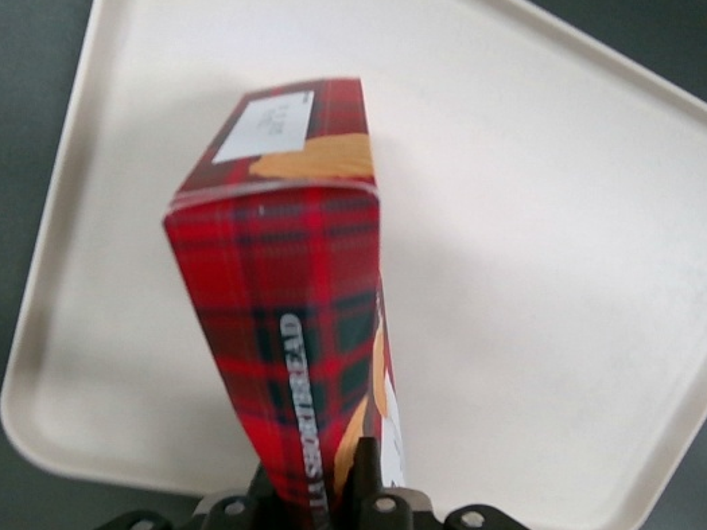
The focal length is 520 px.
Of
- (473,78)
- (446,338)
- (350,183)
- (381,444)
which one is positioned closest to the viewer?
(350,183)

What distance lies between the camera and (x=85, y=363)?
0.235 metres

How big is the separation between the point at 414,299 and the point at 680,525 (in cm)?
28.0

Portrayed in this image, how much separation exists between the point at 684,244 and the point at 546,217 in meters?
0.092

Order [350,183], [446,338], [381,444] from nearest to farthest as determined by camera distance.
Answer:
[350,183]
[381,444]
[446,338]

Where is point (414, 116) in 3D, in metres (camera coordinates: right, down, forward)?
(0.027, -0.067, 0.240)

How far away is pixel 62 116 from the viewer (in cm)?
21.0

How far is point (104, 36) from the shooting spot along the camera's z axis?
0.204 metres

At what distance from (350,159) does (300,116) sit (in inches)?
1.34

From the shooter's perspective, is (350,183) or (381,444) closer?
(350,183)

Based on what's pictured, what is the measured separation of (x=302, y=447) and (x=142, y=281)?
0.494 feet

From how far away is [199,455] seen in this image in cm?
25.9

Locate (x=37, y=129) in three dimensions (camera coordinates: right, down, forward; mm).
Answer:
(-125, -53, 208)

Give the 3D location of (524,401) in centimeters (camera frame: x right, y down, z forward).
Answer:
(9.9, 7.9, 29.7)

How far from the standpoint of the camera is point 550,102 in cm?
25.3

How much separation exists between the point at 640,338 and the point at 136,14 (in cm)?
30.5

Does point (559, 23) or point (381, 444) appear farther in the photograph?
point (559, 23)

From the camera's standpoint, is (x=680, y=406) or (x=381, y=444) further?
(x=680, y=406)

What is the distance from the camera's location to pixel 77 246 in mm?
222

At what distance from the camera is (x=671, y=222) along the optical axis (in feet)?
0.942

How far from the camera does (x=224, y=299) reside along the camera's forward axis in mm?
92

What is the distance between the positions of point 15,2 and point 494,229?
0.724 feet

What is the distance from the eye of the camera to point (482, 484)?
306mm
